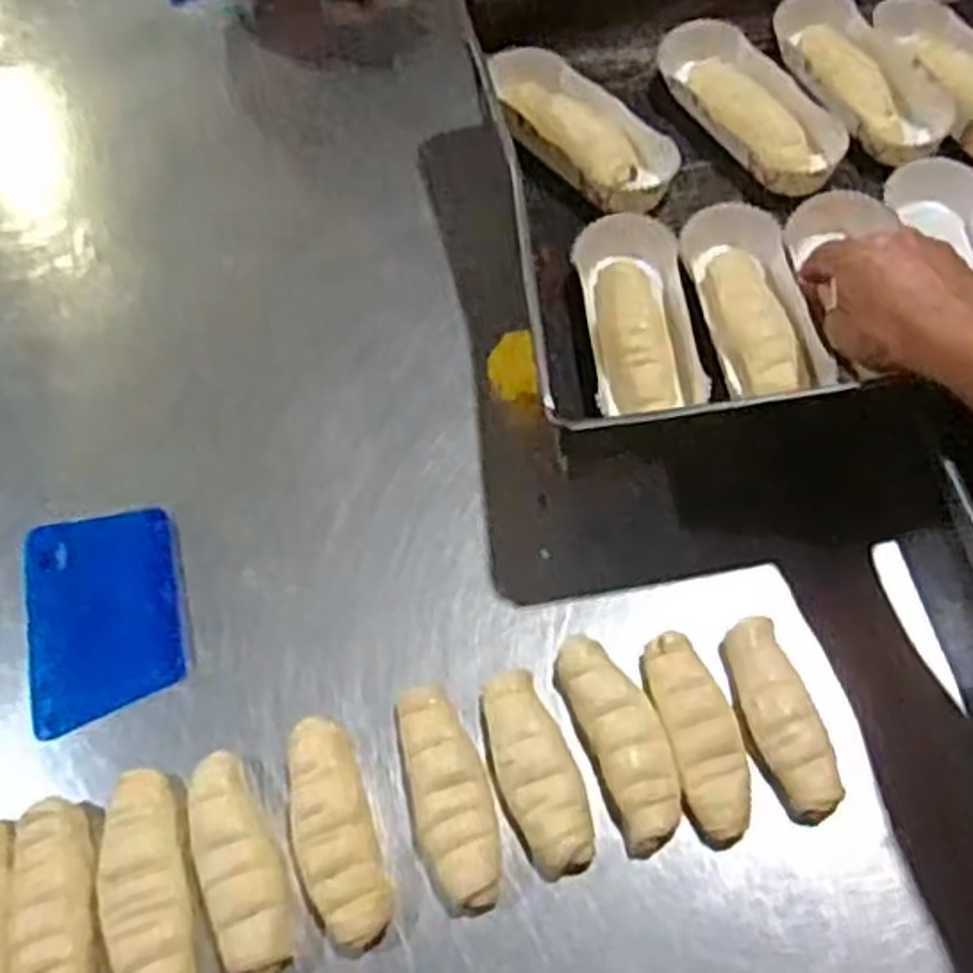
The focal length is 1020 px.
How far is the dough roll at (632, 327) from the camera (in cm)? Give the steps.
Endpoints: (622, 258), (646, 412)
Physical size: about 9.3 cm
Size in the image = sqrt((646 - 622)^2 + (412 - 258)^2) = 156 px
Depth = focal length * physical size / size in the image = 1020 * 9.3 / 156 = 60.8 cm
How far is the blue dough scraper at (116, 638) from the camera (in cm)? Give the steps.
Endpoints: (101, 515), (99, 719)
Physical size: about 12.2 cm
Size in the image = sqrt((101 - 99)^2 + (719 - 515)^2) = 204 px
Depth = focal length * physical size / size in the image = 1020 * 12.2 / 204 = 61.0 cm
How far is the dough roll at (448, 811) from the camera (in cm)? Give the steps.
Endpoints: (432, 685), (471, 912)
Physical size: about 12.5 cm
Size in the image = sqrt((471 - 432)^2 + (912 - 685)^2) = 230 px
Depth = focal length * physical size / size in the image = 1020 * 12.5 / 230 = 55.4 cm
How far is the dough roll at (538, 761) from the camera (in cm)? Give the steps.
Endpoints: (496, 674), (575, 873)
Physical size: about 11.8 cm
Size in the image = sqrt((575 - 496)^2 + (873 - 674)^2) = 214 px
Depth = focal length * physical size / size in the image = 1020 * 11.8 / 214 = 56.2 cm
